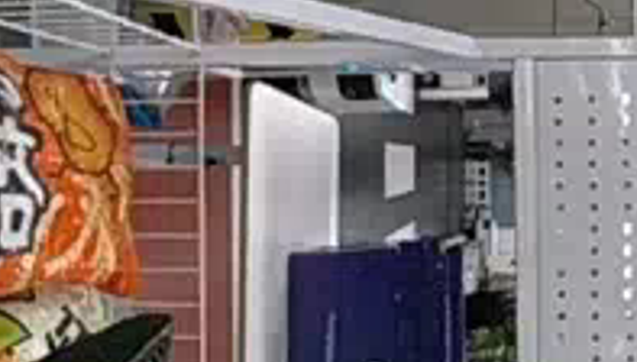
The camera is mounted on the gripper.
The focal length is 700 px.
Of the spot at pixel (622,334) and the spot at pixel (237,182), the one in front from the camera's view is the spot at pixel (622,334).
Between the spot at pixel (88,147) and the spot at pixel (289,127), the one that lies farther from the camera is the spot at pixel (289,127).
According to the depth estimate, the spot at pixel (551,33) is 2.06 metres from the camera.
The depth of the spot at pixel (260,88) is 1.34 metres.
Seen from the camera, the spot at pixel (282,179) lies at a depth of 1.46 metres.
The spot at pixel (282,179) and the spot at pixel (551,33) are 1.09 metres apart.
